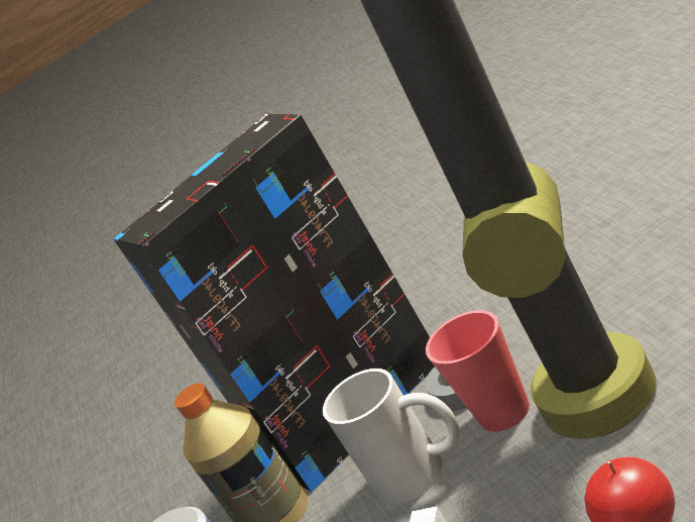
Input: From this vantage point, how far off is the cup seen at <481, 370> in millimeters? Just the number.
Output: 951
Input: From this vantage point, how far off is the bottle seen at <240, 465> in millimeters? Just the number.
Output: 984
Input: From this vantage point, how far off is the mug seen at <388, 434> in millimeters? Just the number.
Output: 945
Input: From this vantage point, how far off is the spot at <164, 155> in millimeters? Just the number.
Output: 2064
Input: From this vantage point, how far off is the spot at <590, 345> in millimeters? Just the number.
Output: 908
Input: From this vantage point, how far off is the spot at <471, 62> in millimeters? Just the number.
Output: 803
